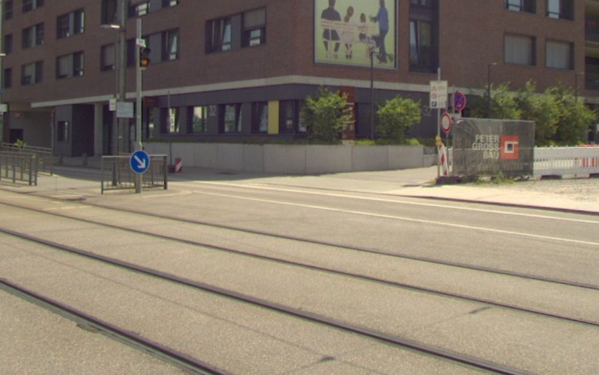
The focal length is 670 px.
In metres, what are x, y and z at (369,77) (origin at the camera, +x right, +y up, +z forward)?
(3.21, 4.94, 30.80)

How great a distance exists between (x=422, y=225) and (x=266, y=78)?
19089 mm

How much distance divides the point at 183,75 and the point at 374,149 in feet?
39.3

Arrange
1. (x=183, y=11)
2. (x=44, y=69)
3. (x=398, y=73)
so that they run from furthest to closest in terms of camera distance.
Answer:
1. (x=44, y=69)
2. (x=183, y=11)
3. (x=398, y=73)

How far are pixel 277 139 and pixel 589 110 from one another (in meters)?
18.6

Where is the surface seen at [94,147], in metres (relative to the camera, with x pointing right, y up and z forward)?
(-13.63, 2.56, 43.93)

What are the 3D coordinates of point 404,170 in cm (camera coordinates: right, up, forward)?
(436, 72, 2834)

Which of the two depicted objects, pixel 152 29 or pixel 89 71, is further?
pixel 89 71

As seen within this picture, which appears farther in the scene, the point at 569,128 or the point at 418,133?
the point at 569,128

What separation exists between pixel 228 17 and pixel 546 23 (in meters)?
19.0

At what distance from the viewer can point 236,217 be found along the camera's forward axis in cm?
1249

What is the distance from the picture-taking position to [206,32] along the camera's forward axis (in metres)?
33.2

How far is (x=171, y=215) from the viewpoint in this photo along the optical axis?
1308 cm

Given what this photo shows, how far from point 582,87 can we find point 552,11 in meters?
5.01

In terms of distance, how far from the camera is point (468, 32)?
114 ft

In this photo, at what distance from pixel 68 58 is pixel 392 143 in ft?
90.3

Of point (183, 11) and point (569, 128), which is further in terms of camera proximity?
point (569, 128)

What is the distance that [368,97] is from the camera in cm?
3092

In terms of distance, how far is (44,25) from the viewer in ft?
163

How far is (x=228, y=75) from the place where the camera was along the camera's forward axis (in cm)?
3181

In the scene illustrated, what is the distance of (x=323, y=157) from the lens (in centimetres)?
2737

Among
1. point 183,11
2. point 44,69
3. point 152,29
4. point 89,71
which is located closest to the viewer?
point 183,11

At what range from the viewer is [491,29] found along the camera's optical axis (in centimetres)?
3587
